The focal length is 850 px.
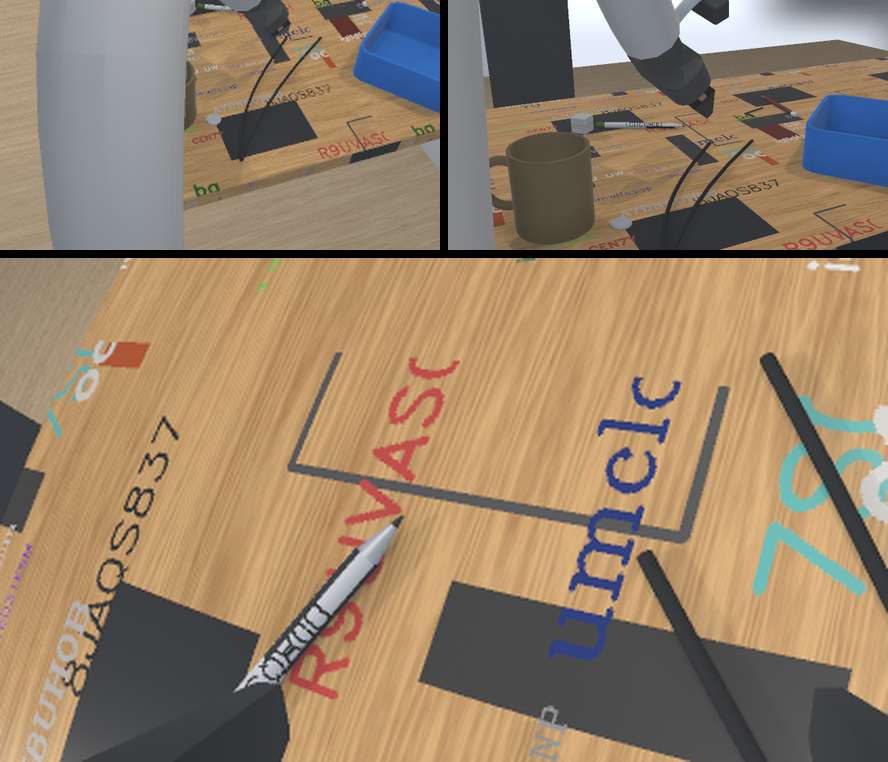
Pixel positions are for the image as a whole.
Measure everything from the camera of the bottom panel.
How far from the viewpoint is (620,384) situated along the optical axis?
0.239 m

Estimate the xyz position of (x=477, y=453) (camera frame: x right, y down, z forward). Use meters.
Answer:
(0.010, -0.017, 0.255)

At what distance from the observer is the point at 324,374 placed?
0.302 metres

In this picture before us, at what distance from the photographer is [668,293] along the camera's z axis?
0.243 meters

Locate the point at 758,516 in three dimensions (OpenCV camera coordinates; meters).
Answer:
(0.079, 0.002, 0.204)

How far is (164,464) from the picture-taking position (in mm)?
331

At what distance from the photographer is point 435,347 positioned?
0.918ft

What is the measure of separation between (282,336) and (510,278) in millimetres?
97

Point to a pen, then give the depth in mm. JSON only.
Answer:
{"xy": [321, 609], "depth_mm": 252}

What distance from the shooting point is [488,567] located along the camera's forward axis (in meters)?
0.238

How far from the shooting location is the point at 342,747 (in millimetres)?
240

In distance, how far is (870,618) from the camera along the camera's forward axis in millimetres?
180
